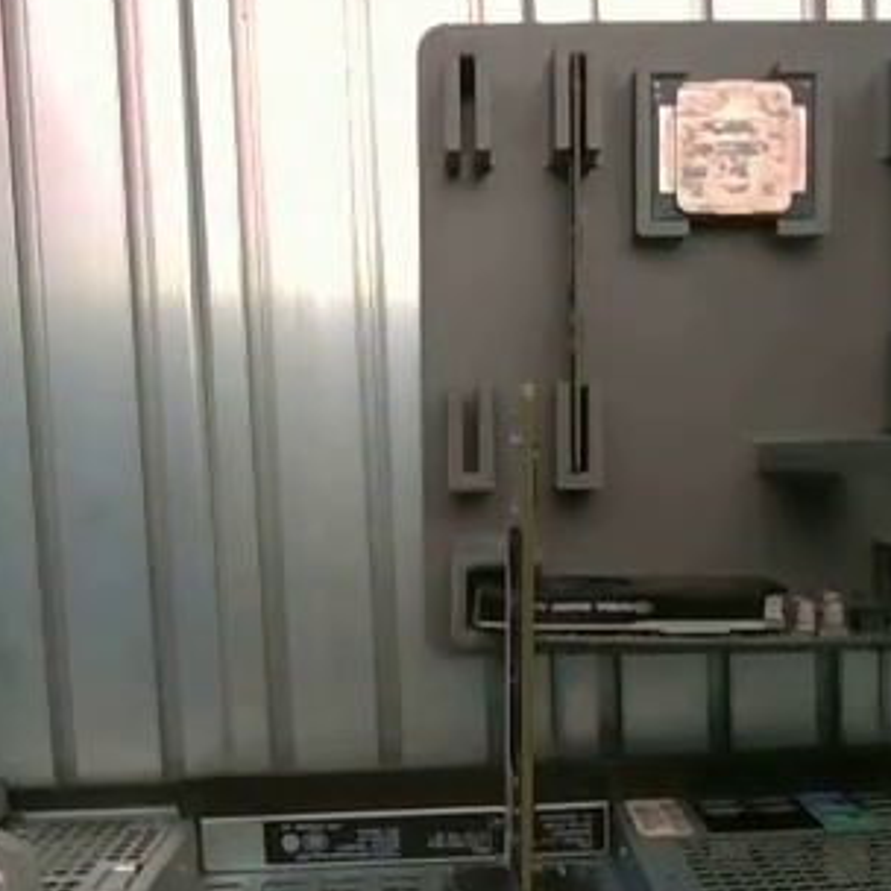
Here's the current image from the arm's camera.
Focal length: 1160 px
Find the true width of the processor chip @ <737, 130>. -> 47 millimetres
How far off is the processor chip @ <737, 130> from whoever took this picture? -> 381 millimetres
